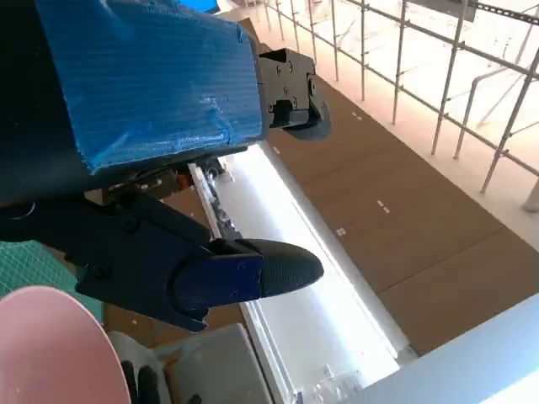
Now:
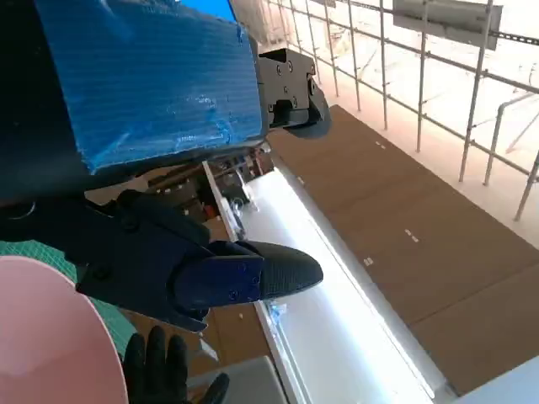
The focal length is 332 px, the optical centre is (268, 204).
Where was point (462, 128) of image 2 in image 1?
[437, 101]
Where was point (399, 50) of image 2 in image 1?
[379, 17]
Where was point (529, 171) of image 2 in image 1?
[496, 145]
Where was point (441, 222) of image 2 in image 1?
[412, 194]
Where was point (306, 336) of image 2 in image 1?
[279, 304]
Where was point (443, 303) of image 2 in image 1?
[410, 271]
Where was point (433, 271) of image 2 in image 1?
[402, 241]
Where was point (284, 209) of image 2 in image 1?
[259, 179]
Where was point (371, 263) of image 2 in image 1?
[344, 233]
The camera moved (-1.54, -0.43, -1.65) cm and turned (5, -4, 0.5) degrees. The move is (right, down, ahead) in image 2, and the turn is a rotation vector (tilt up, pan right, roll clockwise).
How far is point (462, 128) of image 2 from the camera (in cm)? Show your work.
In image 1: (437, 101)
Lens distortion: small
With the camera's turn undone = (437, 101) rotated by (-5, 4, -0.5) degrees = (462, 127)
Shift in y = 127 - 128 = -1 px, too small to triangulate
Estimated depth ≈ 278.3 cm
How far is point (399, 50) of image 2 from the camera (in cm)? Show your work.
In image 1: (379, 17)
Lens distortion: small
With the camera's turn undone = (379, 17) rotated by (-5, 4, -0.5) degrees = (398, 48)
Shift in y = 48 - 50 = -2 px, too small to triangulate
Estimated depth ≈ 320.5 cm
